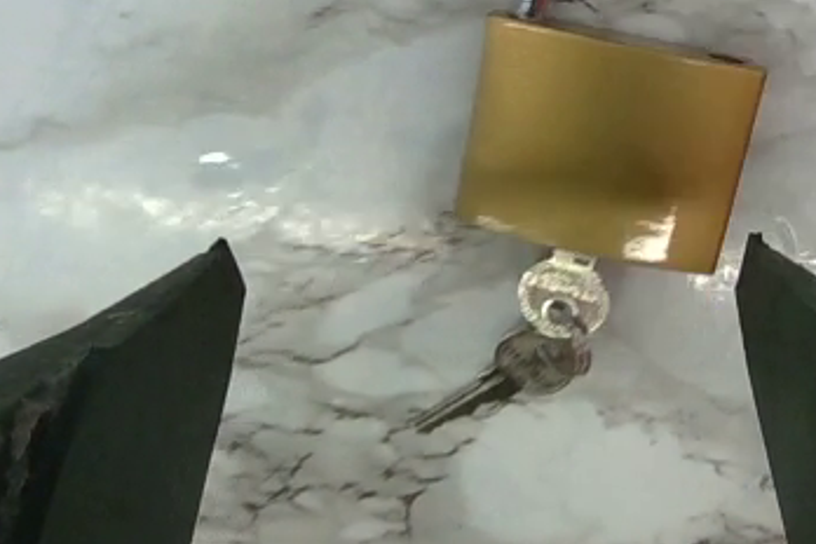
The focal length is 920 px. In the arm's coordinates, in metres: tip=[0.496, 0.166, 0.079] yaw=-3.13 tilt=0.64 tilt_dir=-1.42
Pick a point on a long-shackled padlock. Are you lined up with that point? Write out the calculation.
Long-shackled padlock: at (608, 139)
Spot straight below the gripper: (516, 190)
Gap right in the picture ≈ 0.018 m
Gap up in the picture ≈ 0.011 m
Picture right, in the arm's axes = (cos(yaw), sin(yaw)) = (cos(-3.13), sin(-3.13)) = (-1.000, -0.012)
Picture up, in the arm's axes = (-sin(yaw), cos(yaw)) = (0.012, -1.000)
Move = gap right * picture right + gap up * picture up = 0.018 * (-1.000, -0.012) + 0.011 * (0.012, -1.000) = (-0.018, -0.011) m
Target = tip + move = (0.496, 0.166) + (-0.018, -0.011) = (0.478, 0.155) m
Length of the move = sqrt((-0.018)^2 + (-0.011)^2) = 0.021 m
Lined up (within 0.02 m)? 0.021 >= 0.02, so no
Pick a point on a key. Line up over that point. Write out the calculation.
Key: at (535, 364)
Spot straight below the gripper: (516, 190)
Gap right in the picture ≈ 0.001 m
Gap up in the picture ≈ -0.047 m
Picture right, in the arm's axes = (cos(yaw), sin(yaw)) = (cos(-3.13), sin(-3.13)) = (-1.000, -0.012)
Picture up, in the arm's axes = (-sin(yaw), cos(yaw)) = (0.012, -1.000)
Move = gap right * picture right + gap up * picture up = 0.001 * (-1.000, -0.012) + (-0.047) * (0.012, -1.000) = (-0.002, 0.047) m
Target = tip + move = (0.496, 0.166) + (-0.002, 0.047) = (0.494, 0.213) m
Length of the move = sqrt((-0.002)^2 + 0.047^2) = 0.047 m
Lined up already (within 0.02 m)? 0.047 >= 0.02, so no
